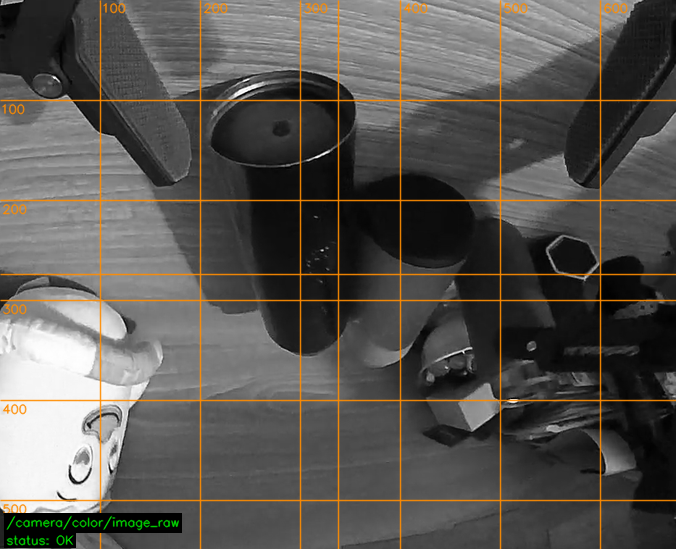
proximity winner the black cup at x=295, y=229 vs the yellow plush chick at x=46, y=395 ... The black cup
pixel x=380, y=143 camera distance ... 24 cm
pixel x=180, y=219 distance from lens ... 27 cm
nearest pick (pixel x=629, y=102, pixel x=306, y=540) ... Pixel x=629, y=102
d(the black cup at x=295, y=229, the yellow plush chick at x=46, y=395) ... 20 cm
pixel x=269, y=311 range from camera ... 27 cm
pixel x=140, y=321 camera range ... 37 cm
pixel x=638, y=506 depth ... 16 cm
